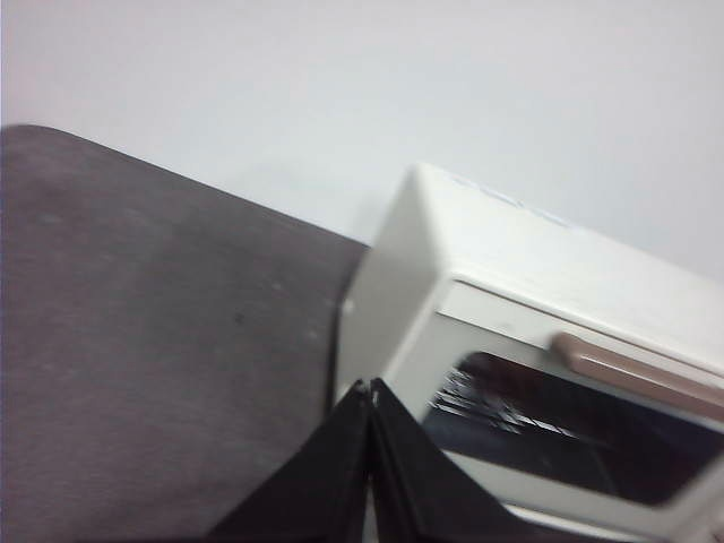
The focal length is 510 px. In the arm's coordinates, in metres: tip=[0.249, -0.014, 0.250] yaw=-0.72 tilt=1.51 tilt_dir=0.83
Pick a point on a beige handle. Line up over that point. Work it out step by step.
Beige handle: at (592, 361)
Going straight down, the gripper lands: below the picture
Gap right in the picture ≈ 0.145 m
Gap up in the picture ≈ 0.131 m
Picture right, in the arm's axes = (cos(yaw), sin(yaw)) = (cos(-0.72), sin(-0.72)) = (0.752, -0.659)
Picture up, in the arm's axes = (-sin(yaw), cos(yaw)) = (0.659, 0.752)
Move = gap right × picture right + gap up × picture up = 0.145 × (0.752, -0.659) + 0.131 × (0.659, 0.752) = (0.195, 0.003) m
Goal = tip + move = (0.249, -0.014) + (0.195, 0.003) = (0.444, -0.011) m
Length of the move = √(0.195² + 0.003²) = 0.195 m
Already lined up (within 0.02 m)? 0.195 ≥ 0.02, so no
